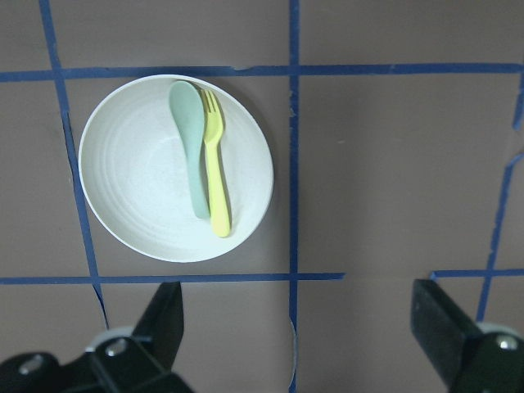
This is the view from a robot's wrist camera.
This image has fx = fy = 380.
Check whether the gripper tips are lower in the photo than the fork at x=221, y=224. Yes.
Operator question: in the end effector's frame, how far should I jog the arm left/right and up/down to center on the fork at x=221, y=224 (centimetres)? 6.9 cm left, 4.8 cm down.
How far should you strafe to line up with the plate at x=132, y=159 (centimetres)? 16.5 cm left.
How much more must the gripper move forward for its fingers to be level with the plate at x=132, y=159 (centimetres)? Around 26.1 cm.
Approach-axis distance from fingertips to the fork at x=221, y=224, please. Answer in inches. Around 10.1 in.
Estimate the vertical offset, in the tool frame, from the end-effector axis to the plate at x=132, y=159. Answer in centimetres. 2.4 cm up.
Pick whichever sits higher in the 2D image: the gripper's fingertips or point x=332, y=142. Point x=332, y=142.
